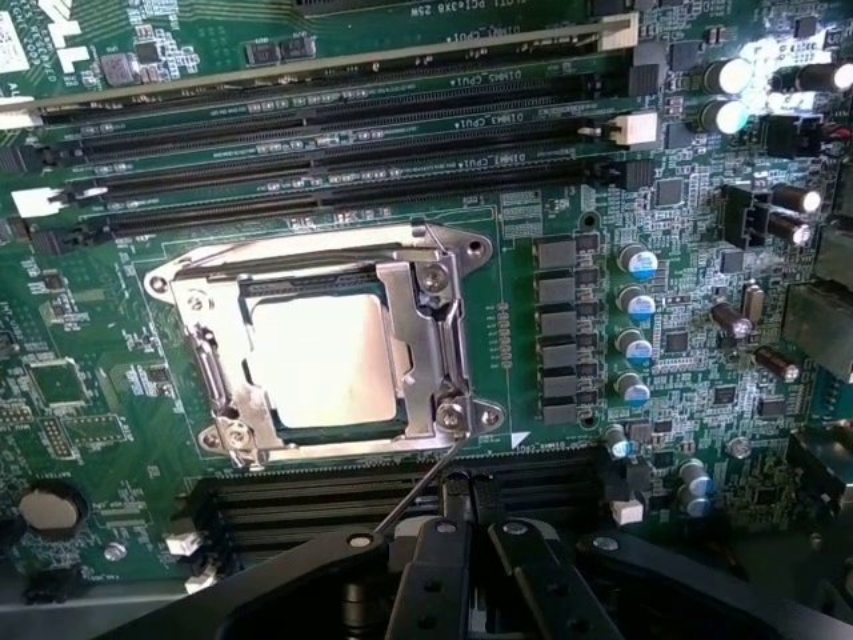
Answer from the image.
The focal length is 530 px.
Operator: narrower than 20 mm, the cpu? Write 1 for yes and 0 for no.
Robot: 0
Operator: Which is closer to the camera if you compare the metal socket bracket and the thin lever?
Robot: the metal socket bracket
Operator: How far apart are the thin lever located at column 412, row 494 and the cpu located at column 325, row 359 in real space, point to point? [mm] No need to be exact.
Robot: 57 mm
